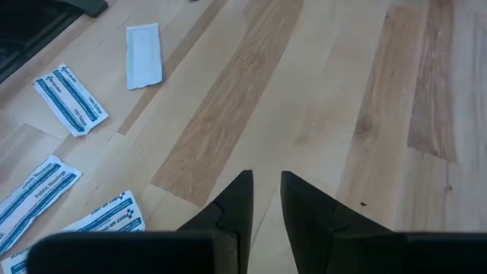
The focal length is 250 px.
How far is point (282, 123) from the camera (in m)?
0.214
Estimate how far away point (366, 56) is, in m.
0.252
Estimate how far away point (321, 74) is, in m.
0.240
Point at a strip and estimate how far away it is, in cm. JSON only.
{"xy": [117, 216], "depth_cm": 17.4}
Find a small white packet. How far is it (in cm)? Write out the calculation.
Position in the image: (77, 109)
Endpoints: (54, 112), (84, 87)
Apparent size = √((84 - 54)² + (112 - 87)²) = 39 px
Real size ≈ 3.3 cm
Depth = focal length × real size / apparent size = 250 × 3.3 / 39 = 21.2 cm
